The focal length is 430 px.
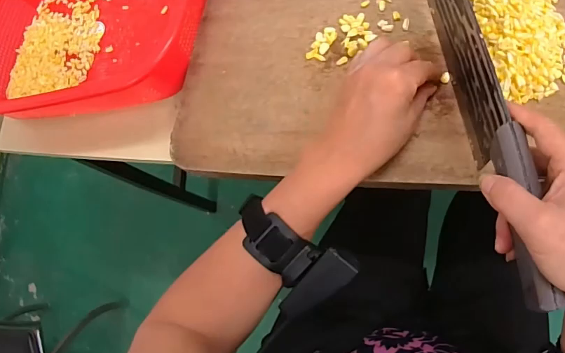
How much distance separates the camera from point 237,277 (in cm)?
31.6

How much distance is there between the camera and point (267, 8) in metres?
0.424

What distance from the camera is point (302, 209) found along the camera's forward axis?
1.045 feet

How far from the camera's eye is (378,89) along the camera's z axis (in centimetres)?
30.3

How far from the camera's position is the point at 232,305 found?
31.8 centimetres

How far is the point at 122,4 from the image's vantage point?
51.1 cm

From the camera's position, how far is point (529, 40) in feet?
1.062

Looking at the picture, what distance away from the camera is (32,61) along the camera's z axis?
521mm
